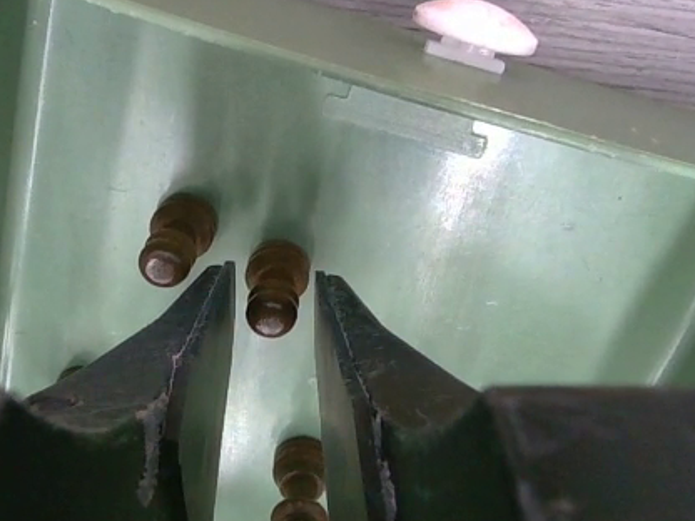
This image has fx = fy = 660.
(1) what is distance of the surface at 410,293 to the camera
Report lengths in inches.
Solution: 6.8 inches or so.
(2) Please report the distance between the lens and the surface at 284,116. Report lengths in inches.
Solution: 6.0 inches from the camera.
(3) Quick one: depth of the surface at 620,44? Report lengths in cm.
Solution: The depth is 14.9 centimetres.
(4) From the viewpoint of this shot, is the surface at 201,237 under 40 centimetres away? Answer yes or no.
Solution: Yes.
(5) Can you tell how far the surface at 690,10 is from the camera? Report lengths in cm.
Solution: Approximately 14.6 centimetres.
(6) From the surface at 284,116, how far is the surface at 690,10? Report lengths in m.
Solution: About 0.092 metres, straight-line.
